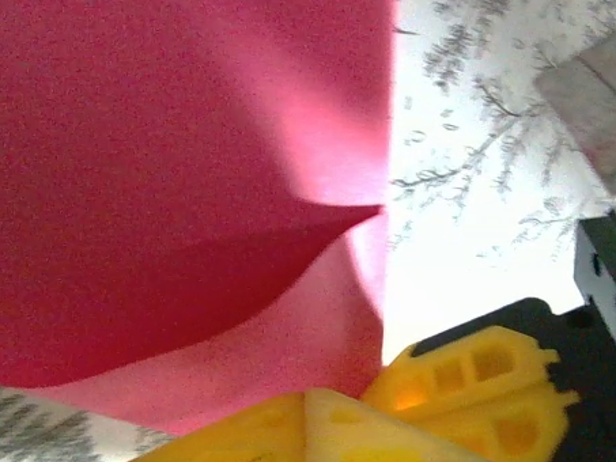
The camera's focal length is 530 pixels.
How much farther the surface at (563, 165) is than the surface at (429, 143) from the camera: 5.6 cm.
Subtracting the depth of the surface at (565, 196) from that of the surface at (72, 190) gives -12.2 cm.
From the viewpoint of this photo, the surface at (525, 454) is 11.1 cm away.
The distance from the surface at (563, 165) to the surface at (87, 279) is 17.4 cm.
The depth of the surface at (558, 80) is 9.8 cm.
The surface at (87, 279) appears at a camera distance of 8.8 cm.
